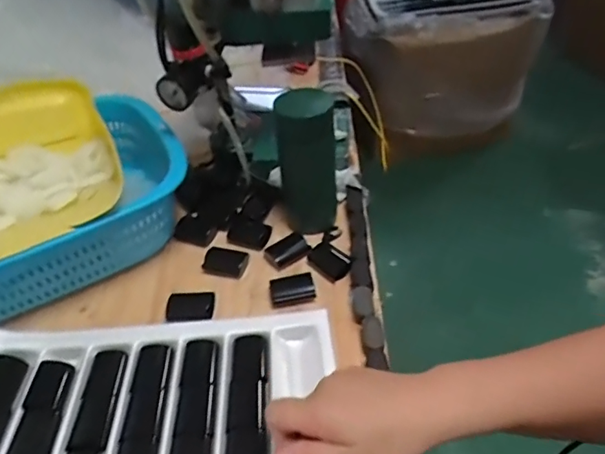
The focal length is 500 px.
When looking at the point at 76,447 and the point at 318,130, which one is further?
the point at 318,130

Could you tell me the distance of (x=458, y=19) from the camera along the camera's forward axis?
162.1cm

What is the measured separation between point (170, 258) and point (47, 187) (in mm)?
170

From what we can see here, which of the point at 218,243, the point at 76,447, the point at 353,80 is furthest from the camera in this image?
the point at 353,80

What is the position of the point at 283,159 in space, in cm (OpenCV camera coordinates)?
(-2.2, -7.7, 56.9)

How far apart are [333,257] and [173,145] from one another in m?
0.228

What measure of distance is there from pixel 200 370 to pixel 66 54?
0.515 metres

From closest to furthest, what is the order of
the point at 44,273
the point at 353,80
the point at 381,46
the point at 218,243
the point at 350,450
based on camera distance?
the point at 350,450 < the point at 44,273 < the point at 218,243 < the point at 353,80 < the point at 381,46

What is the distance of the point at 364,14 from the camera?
170.9 centimetres

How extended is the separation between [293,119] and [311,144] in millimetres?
45

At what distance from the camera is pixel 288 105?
520mm

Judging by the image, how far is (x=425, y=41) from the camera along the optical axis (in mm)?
1659

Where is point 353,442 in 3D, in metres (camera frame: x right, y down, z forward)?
(0.034, 0.144, 0.336)

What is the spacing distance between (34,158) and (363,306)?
1.460 ft

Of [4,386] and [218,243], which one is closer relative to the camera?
[4,386]

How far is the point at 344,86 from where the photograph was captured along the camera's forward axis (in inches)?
33.51

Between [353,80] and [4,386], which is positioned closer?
[4,386]

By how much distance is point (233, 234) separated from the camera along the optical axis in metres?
0.619

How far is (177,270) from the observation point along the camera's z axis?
580mm

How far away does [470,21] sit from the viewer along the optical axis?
5.284ft

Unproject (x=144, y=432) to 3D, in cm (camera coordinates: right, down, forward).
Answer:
(-13.2, 17.3, 42.1)

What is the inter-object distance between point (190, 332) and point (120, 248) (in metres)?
0.132

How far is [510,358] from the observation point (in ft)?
1.226
